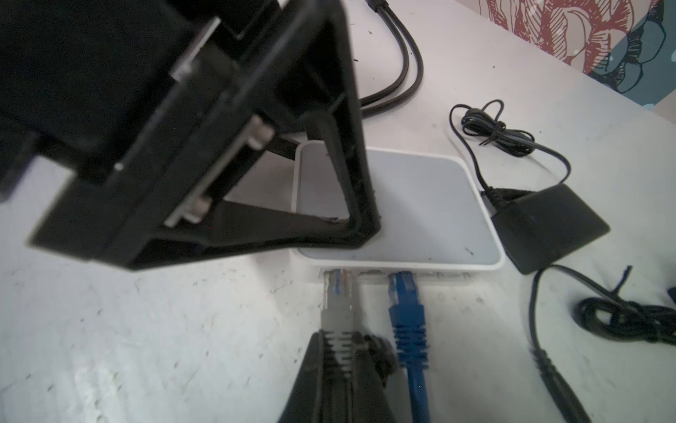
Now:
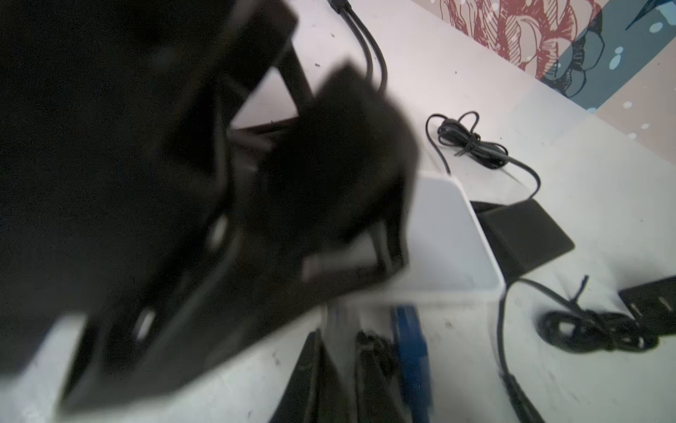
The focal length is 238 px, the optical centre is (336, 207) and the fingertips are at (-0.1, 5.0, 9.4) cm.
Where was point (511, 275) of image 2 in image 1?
[543, 261]
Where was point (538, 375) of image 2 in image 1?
[571, 357]
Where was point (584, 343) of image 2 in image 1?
[624, 331]
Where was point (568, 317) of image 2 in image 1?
[605, 303]
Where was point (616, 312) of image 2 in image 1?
[662, 306]
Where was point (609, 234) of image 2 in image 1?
[659, 231]
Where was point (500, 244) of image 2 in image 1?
[531, 231]
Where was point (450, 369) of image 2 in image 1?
[479, 340]
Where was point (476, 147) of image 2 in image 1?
[501, 135]
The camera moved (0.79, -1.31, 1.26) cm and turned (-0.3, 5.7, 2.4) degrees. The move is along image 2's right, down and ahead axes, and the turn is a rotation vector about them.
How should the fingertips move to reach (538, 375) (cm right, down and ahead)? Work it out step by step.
Match in image 1: (571, 357)
Lens distortion: small
Without the rotation = (571, 357) rotated by (0.3, -5.7, -2.4) degrees = (533, 334)
Parallax in y = 334 - 375 = -41 px
Pixels from centre = 334 - 207 = 127 px
Depth = (focal length * move down - pixels from centre * move ahead) / parallax = (238 * (-1.31) - 127 * 1.26) / (-41) = (-311.78 - 160.02) / (-41) = -471.8 / (-41) = 11.5 cm
Right of the camera: about 9.8 cm
Down from the camera: about 7.6 cm
From the fingertips = (right, down, depth) - fingertips = (9.8, 7.6, 11.5) - (-0.1, 5.0, 9.4) = (9.9, 2.6, 2.1) cm
Between the fingers? no
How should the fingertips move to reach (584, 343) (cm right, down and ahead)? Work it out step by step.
Match in image 1: (624, 331)
Lens distortion: small
Without the rotation = (624, 331) rotated by (0.3, -5.7, -2.4) degrees = (575, 306)
Parallax in y = 306 - 343 = -37 px
Pixels from centre = 306 - 207 = 99 px
Depth = (focal length * move down - pixels from centre * move ahead) / parallax = (238 * (-1.31) - 99 * 1.26) / (-37) = (-311.78 - 124.74) / (-37) = -436.52 / (-37) = 11.8 cm
Right of the camera: about 12.4 cm
Down from the camera: about 6.3 cm
From the fingertips = (right, down, depth) - fingertips = (12.4, 6.3, 11.8) - (-0.1, 5.0, 9.4) = (12.5, 1.3, 2.4) cm
Between the fingers? no
